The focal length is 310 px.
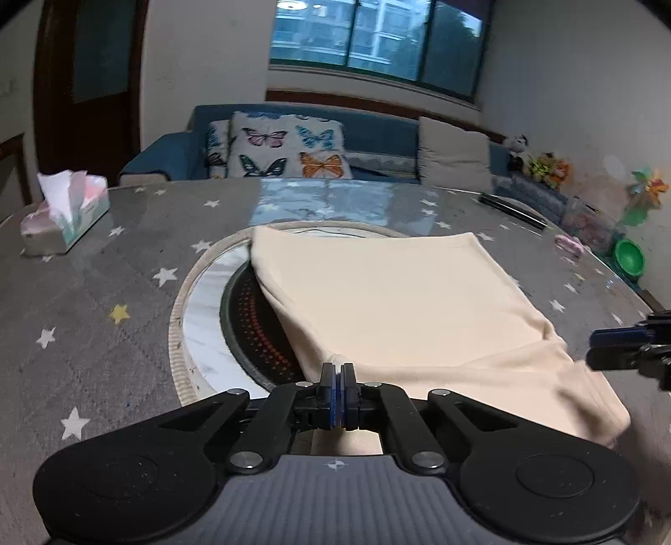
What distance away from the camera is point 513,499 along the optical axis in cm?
4.1

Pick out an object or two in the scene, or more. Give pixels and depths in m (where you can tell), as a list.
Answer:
- green bowl [629,256]
- tissue box [67,218]
- dark heater grille [248,327]: 0.234 m
- grey star-patterned cover [105,336]: 0.191 m
- cream folded garment [399,294]: 0.284 m
- blue sofa [378,130]: 1.713 m

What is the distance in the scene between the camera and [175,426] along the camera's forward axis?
0.242 feet

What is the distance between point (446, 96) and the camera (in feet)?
7.780

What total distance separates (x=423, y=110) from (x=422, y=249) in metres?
2.599

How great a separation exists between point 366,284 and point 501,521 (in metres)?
0.257

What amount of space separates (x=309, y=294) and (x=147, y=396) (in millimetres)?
154

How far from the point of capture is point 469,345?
0.788 ft

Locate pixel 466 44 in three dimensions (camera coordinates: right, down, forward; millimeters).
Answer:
(1264, -2466, 2108)

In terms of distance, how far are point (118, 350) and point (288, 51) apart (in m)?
2.677

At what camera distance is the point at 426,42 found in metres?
2.065

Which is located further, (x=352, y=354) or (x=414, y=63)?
(x=414, y=63)

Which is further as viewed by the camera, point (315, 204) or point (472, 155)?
point (472, 155)

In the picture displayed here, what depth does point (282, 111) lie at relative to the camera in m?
1.522

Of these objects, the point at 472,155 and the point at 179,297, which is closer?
the point at 179,297

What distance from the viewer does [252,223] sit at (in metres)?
0.364

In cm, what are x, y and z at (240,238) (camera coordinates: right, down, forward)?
(-10.9, -6.3, 33.2)

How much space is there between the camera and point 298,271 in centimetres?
28.7
